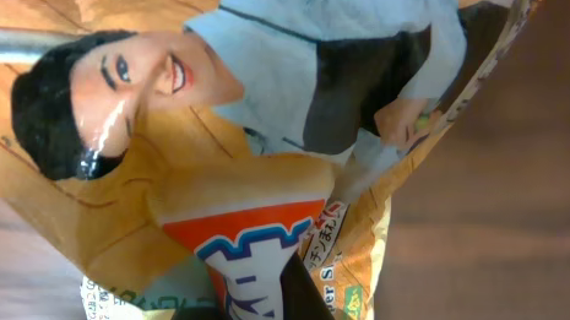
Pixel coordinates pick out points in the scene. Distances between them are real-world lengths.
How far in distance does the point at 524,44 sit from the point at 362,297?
9.6 centimetres

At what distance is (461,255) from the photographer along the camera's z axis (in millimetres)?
149

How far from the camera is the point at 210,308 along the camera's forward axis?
0.218ft

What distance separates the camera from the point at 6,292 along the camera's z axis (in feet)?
0.417

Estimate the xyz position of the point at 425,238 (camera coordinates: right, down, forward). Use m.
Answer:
(0.048, 0.027, 0.145)

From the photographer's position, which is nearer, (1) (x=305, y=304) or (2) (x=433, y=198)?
(1) (x=305, y=304)

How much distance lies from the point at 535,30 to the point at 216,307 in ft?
0.432

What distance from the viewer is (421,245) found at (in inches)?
5.73

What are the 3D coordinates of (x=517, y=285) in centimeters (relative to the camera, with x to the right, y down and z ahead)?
(8.3, 4.5, 15.5)

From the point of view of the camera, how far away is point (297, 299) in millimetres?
71

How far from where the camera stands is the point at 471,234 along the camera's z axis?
5.81 inches

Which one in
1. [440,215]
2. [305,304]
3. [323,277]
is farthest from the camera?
[440,215]

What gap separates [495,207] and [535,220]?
0.015 meters

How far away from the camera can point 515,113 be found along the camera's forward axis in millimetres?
140

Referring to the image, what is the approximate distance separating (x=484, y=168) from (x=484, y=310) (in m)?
0.054

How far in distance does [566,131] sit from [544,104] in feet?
0.042

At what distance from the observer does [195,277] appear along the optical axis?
7.4 centimetres

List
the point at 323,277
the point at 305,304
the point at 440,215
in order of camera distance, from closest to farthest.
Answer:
1. the point at 305,304
2. the point at 323,277
3. the point at 440,215

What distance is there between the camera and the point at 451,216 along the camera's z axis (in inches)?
5.70

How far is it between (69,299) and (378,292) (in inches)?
4.24

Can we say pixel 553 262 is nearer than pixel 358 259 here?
No

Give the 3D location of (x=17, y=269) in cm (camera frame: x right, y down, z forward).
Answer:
(-9.0, 3.7, 12.6)

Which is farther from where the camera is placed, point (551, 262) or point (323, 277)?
point (551, 262)
